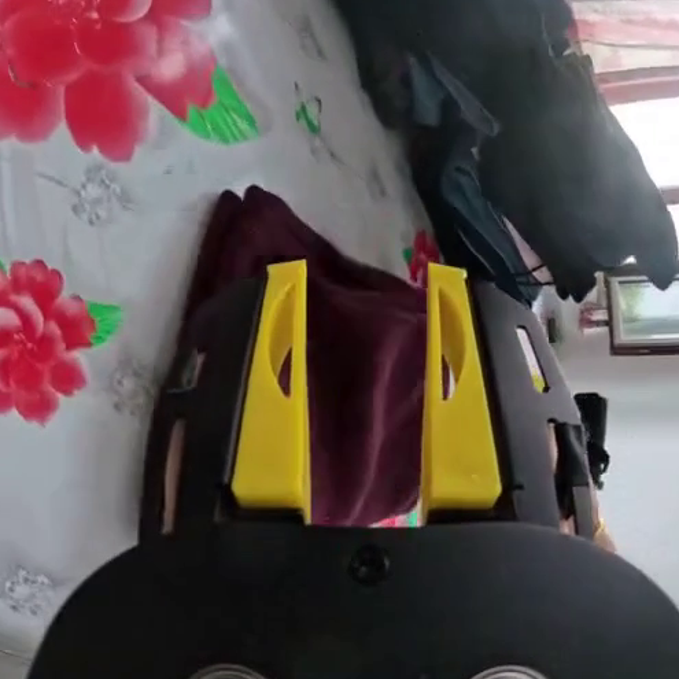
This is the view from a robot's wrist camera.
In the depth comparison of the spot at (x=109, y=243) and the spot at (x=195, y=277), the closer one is the spot at (x=109, y=243).
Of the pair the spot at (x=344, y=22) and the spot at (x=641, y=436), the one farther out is the spot at (x=641, y=436).
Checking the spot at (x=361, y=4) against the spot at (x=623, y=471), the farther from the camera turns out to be the spot at (x=623, y=471).
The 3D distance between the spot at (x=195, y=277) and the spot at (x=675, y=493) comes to 2547 mm.
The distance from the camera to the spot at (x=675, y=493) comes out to 1579 mm.
